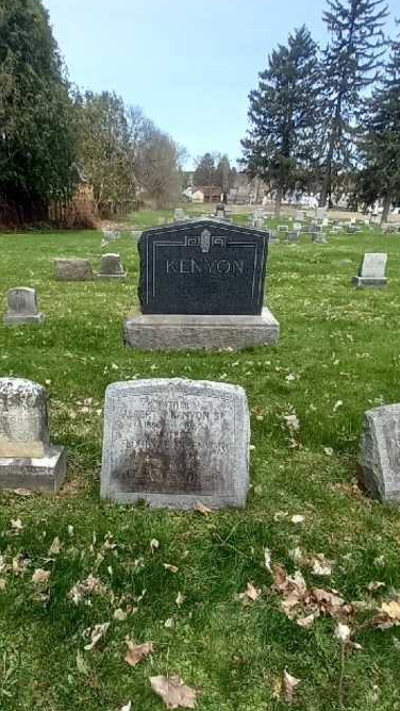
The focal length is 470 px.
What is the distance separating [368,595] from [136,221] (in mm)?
36856

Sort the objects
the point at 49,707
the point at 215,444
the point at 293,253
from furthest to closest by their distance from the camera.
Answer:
the point at 293,253, the point at 215,444, the point at 49,707

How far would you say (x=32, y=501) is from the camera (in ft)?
11.0

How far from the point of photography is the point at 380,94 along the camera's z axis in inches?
1543

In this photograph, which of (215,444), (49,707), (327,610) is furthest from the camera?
(215,444)

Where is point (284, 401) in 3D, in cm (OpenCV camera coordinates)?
(91, 52, 513)

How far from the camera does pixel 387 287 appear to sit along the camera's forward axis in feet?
38.3

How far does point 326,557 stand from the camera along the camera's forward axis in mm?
3029

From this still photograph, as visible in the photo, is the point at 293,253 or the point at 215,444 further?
the point at 293,253

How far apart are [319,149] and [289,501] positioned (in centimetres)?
4538

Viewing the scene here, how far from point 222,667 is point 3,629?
3.88 feet

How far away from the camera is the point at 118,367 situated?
19.4 ft

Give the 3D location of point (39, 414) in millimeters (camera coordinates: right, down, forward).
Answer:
(-1185, 441, 3354)

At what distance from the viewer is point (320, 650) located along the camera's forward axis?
2.41 meters

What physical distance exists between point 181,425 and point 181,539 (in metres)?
0.77

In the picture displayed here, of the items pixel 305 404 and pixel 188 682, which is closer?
pixel 188 682

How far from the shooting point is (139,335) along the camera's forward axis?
6.72m

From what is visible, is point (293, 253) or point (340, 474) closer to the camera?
point (340, 474)

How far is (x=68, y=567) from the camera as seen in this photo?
9.16 feet

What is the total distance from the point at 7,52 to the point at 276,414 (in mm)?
25017

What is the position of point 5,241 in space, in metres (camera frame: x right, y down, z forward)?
(-8.27, -4.81, 19.53)

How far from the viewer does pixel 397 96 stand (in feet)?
125

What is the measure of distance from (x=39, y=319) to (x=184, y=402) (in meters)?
5.22
